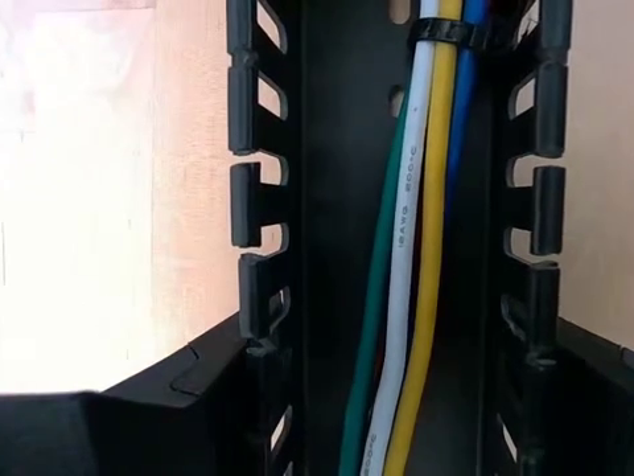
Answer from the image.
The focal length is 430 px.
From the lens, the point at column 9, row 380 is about 15.2 centimetres away.
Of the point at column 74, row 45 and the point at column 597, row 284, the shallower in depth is the point at column 597, row 284.
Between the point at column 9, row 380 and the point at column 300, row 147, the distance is 12.9 centimetres.
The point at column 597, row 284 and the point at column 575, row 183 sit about 2.3 centimetres from each other.
